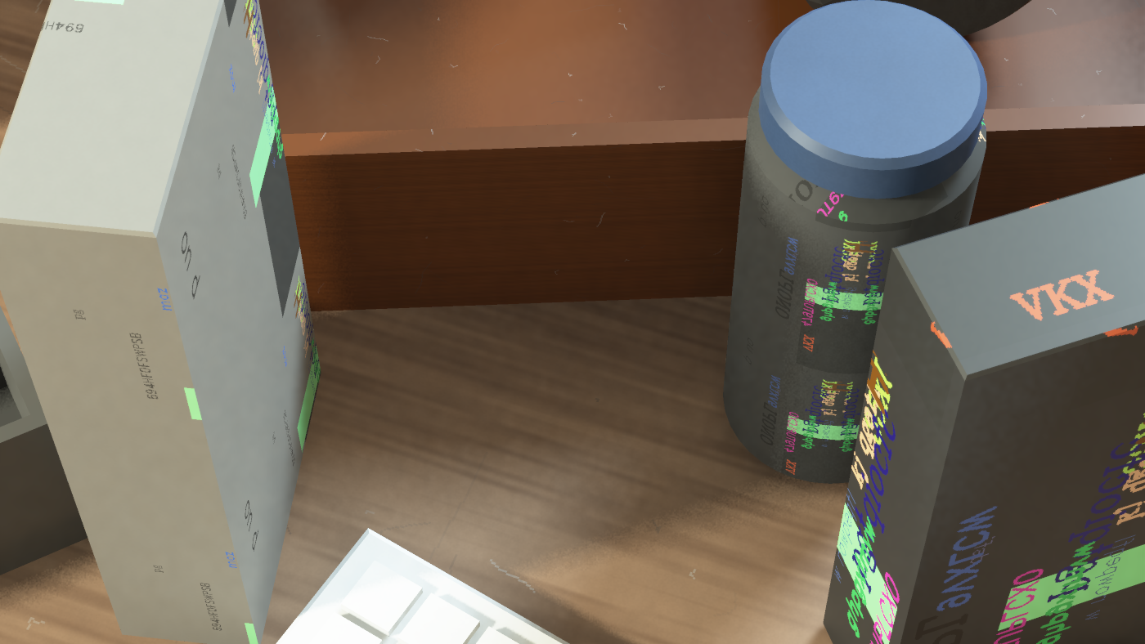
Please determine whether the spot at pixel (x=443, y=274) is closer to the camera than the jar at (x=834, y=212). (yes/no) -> no
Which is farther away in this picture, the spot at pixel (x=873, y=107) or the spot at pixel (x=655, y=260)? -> It's the spot at pixel (x=655, y=260).
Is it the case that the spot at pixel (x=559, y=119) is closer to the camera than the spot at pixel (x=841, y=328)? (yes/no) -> no
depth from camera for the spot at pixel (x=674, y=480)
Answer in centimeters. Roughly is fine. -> Around 67 centimeters.
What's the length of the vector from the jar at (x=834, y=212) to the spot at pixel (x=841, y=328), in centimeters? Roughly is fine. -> approx 5 centimeters
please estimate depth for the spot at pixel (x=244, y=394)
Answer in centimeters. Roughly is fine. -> 58 centimeters.
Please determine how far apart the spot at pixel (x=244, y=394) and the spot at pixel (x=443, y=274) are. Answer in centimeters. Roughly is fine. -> Around 12 centimeters.
